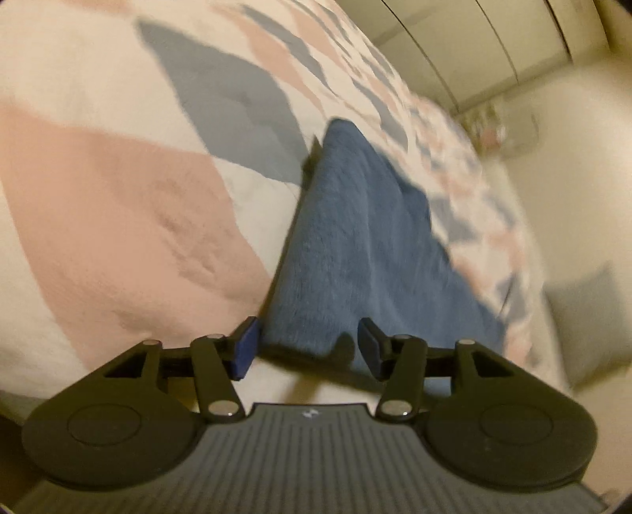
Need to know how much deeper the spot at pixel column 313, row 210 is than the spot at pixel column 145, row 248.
around 7.9cm

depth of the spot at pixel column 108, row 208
around 10.0cm

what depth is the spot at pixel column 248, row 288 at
around 14.6cm

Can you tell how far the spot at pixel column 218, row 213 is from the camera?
around 14.8cm

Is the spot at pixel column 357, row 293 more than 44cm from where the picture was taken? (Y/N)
N

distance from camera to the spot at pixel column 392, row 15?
around 140.2cm

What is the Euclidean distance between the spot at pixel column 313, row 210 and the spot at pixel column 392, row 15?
around 201.6cm

